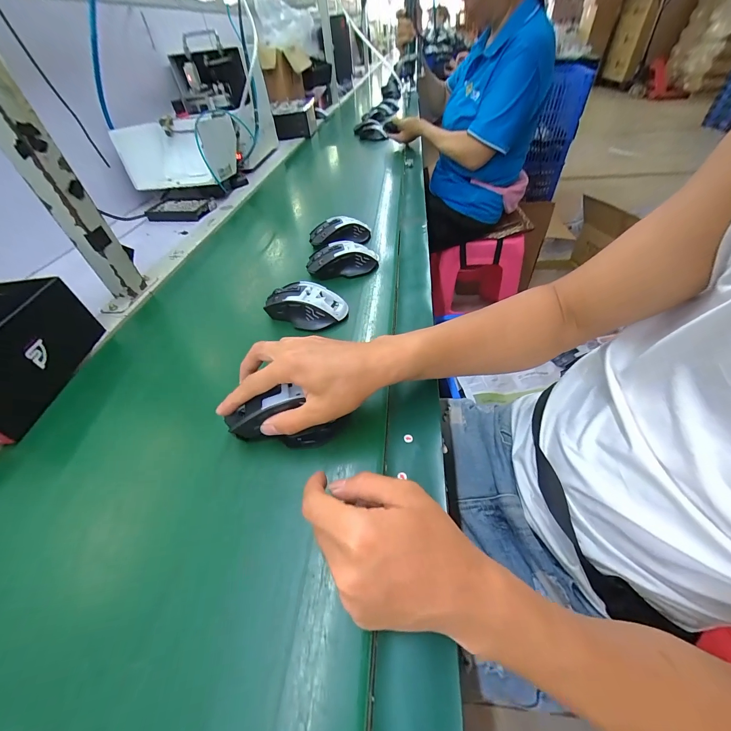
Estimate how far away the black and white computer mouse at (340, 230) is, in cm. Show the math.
Opposite edges: (309, 236), (370, 229)
Real span ≈ 11.3 cm
Span in the image = √((370 − 309)² + (236 − 229)²) = 61 px
Focal length ≈ 320 px
Distance from the camera = focal length × real span / span in the image = 320 × 11.3 / 61 = 59.3 cm
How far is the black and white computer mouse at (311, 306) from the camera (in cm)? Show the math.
Opposite edges: (273, 291), (344, 320)
Real span ≈ 10.5 cm
Span in the image = √((344 − 273)² + (320 − 291)²) = 77 px
Distance from the camera = focal length × real span / span in the image = 320 × 10.5 / 77 = 43.6 cm
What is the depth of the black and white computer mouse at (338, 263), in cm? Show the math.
Opposite edges: (306, 266), (378, 259)
Real span ≈ 11.8 cm
Span in the image = √((378 − 306)² + (266 − 259)²) = 72 px
Distance from the camera = focal length × real span / span in the image = 320 × 11.8 / 72 = 52.4 cm
